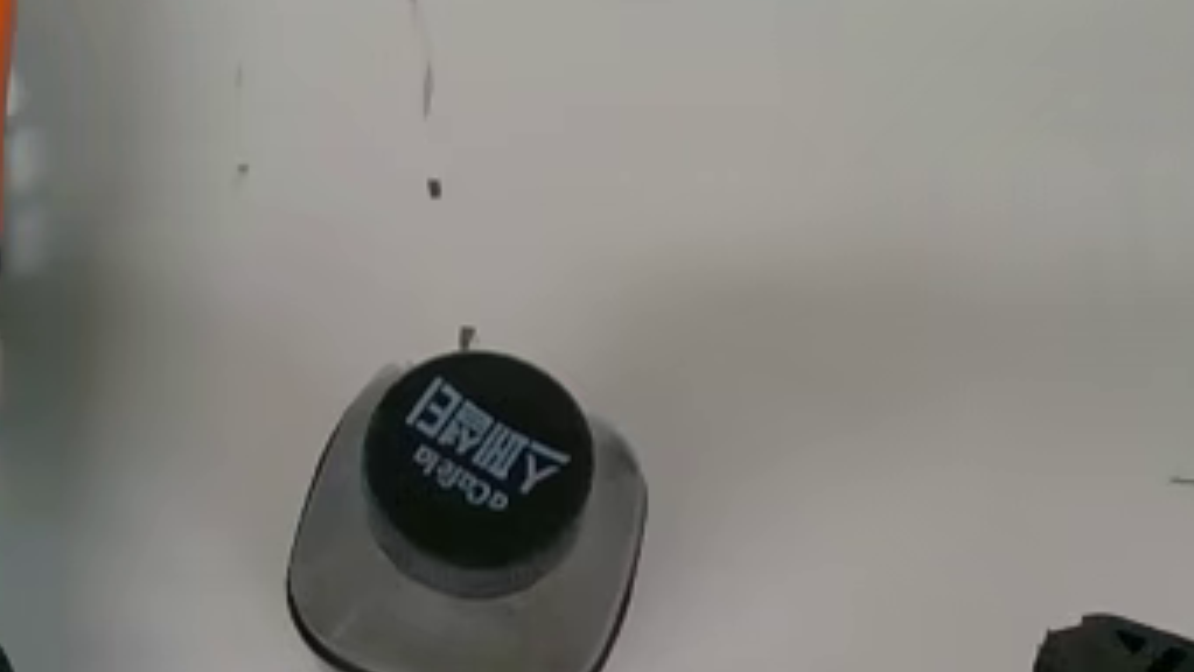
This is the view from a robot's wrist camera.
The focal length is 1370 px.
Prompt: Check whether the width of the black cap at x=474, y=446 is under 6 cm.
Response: yes

